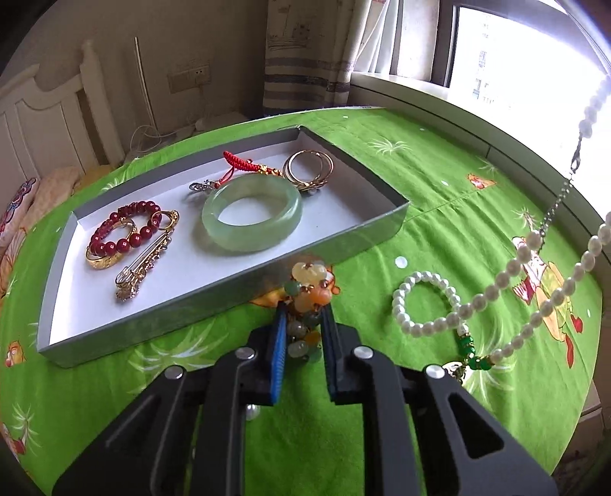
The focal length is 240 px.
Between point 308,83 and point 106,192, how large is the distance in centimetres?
69.0

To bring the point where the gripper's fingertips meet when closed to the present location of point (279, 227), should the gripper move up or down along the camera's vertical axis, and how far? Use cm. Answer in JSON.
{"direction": "up", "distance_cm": 5.0}

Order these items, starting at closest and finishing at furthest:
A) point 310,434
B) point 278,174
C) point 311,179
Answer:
1. point 310,434
2. point 278,174
3. point 311,179

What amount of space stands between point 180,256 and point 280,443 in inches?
5.48

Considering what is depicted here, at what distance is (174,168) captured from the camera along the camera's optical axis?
0.213 meters

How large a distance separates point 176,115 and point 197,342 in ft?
3.280

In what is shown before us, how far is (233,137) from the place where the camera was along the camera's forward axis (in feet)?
1.005

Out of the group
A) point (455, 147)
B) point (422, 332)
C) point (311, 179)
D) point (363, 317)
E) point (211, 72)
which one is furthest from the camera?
point (211, 72)

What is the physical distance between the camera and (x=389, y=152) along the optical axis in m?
0.276

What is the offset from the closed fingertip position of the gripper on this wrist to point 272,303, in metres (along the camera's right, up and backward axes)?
(-0.019, 0.003, -0.009)

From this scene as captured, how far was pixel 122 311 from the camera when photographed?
0.410 ft

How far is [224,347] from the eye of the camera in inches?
4.74

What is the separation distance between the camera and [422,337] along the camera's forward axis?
123 millimetres

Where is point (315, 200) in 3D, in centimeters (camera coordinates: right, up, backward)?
(0.9, 4.3, -19.9)

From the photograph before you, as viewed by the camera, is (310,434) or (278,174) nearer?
(310,434)

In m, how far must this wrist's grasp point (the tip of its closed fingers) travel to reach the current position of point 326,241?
0.042

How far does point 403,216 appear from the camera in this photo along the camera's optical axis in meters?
0.159

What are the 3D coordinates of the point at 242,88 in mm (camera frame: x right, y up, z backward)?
(-268, 706, -821)

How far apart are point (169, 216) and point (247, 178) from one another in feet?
0.251

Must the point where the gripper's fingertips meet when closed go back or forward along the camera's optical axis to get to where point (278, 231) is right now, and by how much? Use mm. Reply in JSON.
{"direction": "forward", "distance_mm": 27}

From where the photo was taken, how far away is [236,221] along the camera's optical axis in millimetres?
180

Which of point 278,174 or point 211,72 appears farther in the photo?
point 211,72

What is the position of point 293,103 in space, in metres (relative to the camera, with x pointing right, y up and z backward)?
(-0.035, 0.483, -0.665)

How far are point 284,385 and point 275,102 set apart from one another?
79.8 centimetres

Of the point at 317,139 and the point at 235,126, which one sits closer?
the point at 317,139

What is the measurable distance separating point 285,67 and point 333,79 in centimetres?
22.4

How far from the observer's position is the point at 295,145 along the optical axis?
10.17 inches
